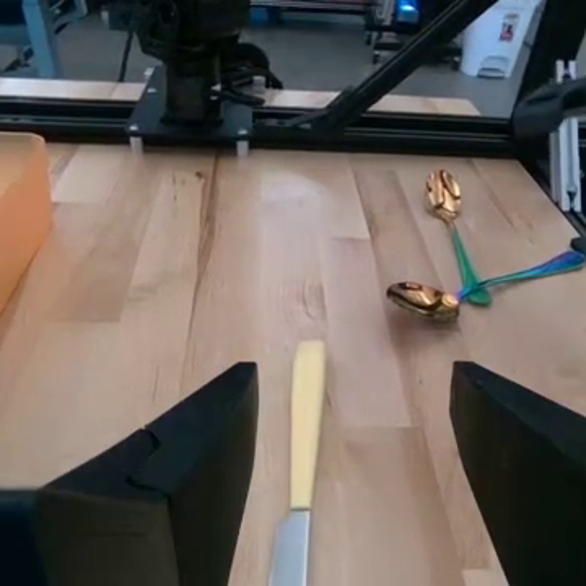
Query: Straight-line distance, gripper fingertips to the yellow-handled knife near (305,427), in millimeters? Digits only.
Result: 186
